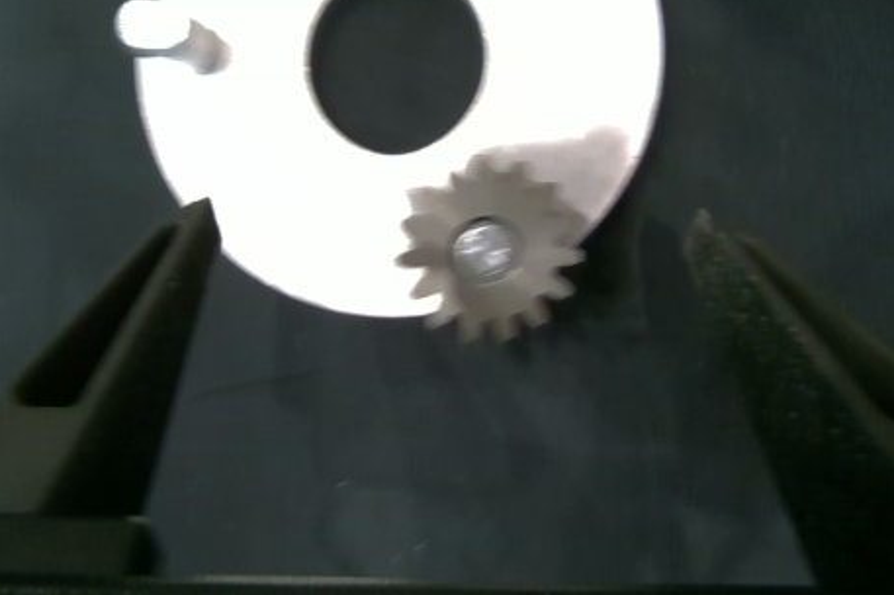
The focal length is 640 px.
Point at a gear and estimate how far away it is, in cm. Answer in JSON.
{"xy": [493, 231], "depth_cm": 13.6}
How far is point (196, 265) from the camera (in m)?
0.112
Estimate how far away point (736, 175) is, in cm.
17.1
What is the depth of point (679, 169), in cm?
17.1
